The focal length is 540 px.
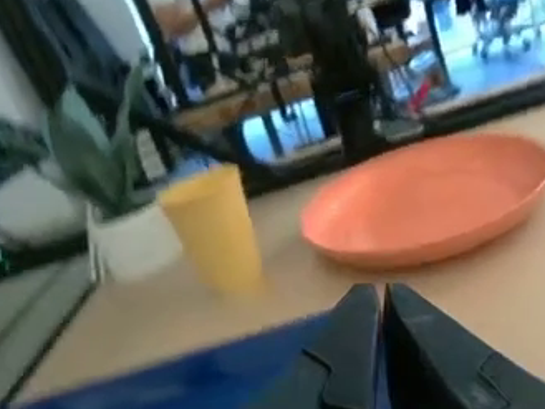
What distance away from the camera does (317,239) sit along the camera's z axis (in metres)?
0.534

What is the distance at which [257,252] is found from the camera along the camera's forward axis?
0.553 m

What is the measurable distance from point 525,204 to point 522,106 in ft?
1.252

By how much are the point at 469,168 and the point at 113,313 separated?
0.428 metres

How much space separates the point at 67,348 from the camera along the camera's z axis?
57.6cm

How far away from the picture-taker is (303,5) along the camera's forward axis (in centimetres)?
52.8

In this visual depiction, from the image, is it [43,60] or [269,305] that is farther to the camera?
[43,60]

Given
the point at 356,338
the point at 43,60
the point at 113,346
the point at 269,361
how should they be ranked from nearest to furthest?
the point at 356,338 → the point at 269,361 → the point at 113,346 → the point at 43,60

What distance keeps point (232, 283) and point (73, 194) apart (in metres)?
0.256

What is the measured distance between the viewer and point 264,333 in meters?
0.402

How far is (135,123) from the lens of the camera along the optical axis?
28.20 inches

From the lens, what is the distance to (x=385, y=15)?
55.4 cm

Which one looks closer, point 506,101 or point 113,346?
point 113,346

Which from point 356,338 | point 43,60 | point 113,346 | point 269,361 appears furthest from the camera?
point 43,60

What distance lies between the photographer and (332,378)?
0.217 ft

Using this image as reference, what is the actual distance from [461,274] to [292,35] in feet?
0.933

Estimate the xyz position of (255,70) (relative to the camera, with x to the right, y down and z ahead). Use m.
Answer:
(-0.015, -0.138, 0.568)

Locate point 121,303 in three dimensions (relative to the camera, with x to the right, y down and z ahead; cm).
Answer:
(-16.6, 11.2, 62.6)

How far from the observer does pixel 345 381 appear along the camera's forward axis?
6.5 cm

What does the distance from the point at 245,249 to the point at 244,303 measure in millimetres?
54

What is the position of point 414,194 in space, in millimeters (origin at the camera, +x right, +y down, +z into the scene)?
(161, -11, 591)

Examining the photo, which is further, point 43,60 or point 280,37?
point 43,60

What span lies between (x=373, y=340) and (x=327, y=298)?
0.396 m
